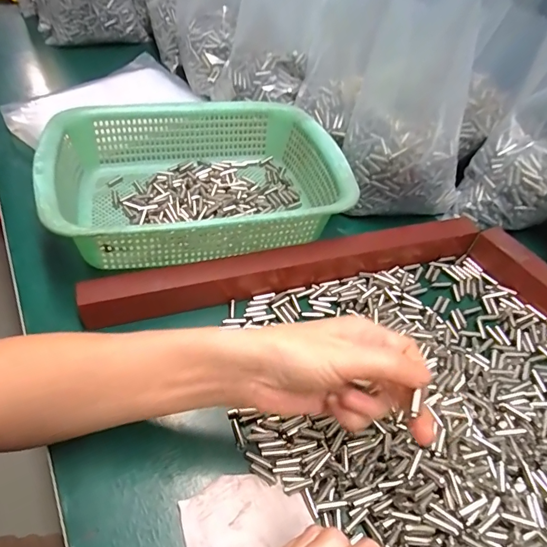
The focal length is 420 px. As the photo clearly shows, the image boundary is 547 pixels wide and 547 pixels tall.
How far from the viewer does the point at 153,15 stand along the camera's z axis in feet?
2.349

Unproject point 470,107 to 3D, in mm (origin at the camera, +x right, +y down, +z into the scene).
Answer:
(235, -198, 518)

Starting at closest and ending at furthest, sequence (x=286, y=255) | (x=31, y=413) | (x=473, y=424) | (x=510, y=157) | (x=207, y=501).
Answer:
(x=31, y=413), (x=207, y=501), (x=473, y=424), (x=286, y=255), (x=510, y=157)

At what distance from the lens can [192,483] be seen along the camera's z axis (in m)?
0.290

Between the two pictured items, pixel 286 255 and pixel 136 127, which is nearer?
pixel 286 255

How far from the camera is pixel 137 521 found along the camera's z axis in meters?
0.272

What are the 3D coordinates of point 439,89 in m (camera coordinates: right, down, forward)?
(0.163, -0.182, 0.427)

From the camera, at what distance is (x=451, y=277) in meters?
0.452

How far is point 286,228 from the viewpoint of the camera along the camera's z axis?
1.339 feet

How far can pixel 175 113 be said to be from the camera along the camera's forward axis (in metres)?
0.495

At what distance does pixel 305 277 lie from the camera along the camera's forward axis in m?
0.429

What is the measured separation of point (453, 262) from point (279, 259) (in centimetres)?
20.2

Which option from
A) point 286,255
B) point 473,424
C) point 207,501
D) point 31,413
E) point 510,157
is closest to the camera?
point 31,413

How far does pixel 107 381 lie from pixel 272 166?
36.9 centimetres

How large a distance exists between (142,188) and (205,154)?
101mm

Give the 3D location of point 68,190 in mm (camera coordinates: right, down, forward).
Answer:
(-217, -88, 437)

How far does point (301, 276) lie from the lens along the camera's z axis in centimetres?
43.0

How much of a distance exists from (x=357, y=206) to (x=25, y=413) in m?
0.381

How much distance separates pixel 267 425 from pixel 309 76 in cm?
42.7

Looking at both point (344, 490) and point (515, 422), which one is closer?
point (344, 490)

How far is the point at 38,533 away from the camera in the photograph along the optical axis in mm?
439

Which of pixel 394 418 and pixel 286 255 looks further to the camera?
pixel 286 255

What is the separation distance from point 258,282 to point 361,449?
181 millimetres
